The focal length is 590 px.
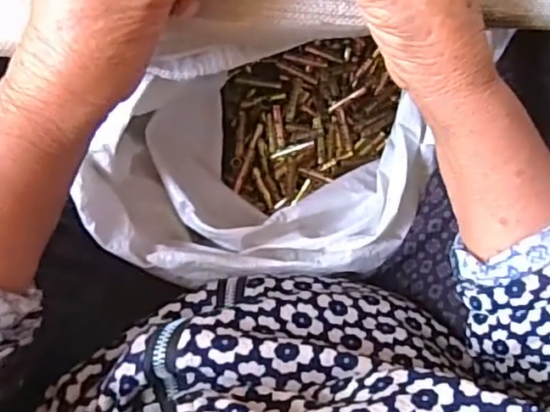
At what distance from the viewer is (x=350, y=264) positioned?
1.373 feet

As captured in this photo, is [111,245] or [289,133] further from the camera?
[289,133]

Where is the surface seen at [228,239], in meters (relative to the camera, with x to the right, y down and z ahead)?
(-0.031, 0.023, 0.459)

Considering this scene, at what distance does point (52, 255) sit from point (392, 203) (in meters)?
0.23

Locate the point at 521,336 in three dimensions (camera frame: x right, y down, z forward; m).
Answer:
(0.129, 0.069, 0.297)

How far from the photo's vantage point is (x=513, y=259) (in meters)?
0.28

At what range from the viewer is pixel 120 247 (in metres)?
0.43

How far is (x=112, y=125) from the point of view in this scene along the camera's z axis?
0.40 m

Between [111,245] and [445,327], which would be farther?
[111,245]

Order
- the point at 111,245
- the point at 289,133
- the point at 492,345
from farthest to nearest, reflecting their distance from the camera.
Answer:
the point at 289,133 → the point at 111,245 → the point at 492,345

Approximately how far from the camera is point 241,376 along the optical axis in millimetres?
309

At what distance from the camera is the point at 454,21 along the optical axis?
0.24 m

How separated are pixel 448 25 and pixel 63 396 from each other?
0.28 meters

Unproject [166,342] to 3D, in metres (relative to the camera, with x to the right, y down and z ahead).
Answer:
(-0.050, 0.066, 0.320)

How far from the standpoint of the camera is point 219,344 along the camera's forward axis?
0.31m

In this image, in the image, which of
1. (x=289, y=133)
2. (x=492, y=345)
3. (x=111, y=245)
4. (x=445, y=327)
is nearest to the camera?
(x=492, y=345)

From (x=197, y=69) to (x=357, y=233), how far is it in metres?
0.16

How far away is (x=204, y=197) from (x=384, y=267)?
0.17m

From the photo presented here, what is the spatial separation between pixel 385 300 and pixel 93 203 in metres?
0.21

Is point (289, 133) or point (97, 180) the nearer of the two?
point (97, 180)

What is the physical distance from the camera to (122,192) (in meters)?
0.45

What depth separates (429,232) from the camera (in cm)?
40.2

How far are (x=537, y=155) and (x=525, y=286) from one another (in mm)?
67
